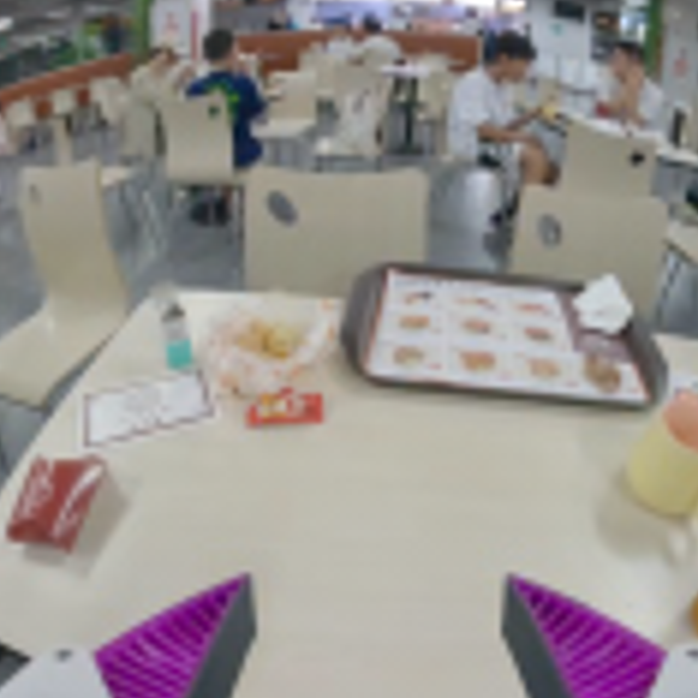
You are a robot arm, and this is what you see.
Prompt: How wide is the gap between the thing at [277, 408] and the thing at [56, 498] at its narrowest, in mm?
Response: 166

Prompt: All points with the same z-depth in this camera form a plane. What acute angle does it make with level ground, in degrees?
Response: 54

